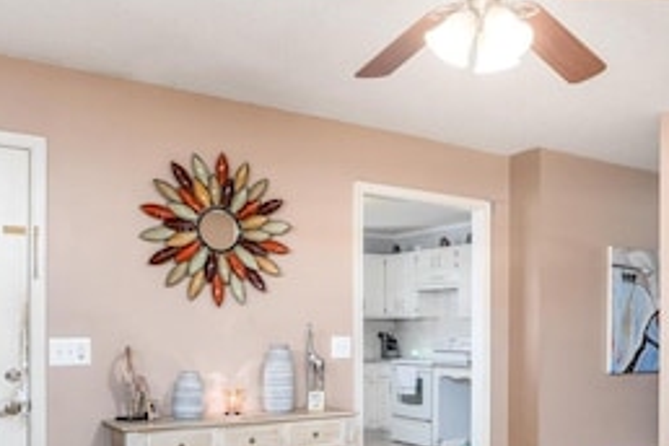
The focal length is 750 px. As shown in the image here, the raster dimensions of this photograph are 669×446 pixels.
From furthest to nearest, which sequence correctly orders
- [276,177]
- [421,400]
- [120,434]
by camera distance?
1. [421,400]
2. [276,177]
3. [120,434]

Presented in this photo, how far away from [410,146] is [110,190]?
1.79m

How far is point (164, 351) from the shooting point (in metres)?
3.99

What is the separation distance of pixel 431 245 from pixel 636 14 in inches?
223

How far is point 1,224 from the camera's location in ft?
12.4

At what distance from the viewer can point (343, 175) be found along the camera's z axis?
15.0 feet

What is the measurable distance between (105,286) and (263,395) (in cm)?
96

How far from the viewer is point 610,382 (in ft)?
16.3

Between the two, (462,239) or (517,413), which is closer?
(517,413)

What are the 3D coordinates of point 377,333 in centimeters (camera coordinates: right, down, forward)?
(54, 134, 904)

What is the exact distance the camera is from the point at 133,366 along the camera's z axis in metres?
3.89

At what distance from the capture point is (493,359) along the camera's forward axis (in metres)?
4.88

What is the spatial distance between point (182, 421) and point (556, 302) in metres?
2.49

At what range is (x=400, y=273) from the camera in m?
8.52

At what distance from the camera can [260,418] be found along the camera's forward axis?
12.5ft

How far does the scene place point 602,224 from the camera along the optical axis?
201 inches

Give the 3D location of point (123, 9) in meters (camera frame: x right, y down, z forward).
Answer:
(-0.76, -0.79, 3.22)

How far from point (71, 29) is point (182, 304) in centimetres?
136

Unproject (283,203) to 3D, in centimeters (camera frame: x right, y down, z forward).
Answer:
(-25, -9, 436)

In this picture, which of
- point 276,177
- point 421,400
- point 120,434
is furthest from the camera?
point 421,400

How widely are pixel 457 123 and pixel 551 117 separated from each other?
546 mm

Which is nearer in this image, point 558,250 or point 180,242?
point 180,242

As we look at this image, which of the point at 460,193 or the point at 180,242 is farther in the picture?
the point at 460,193
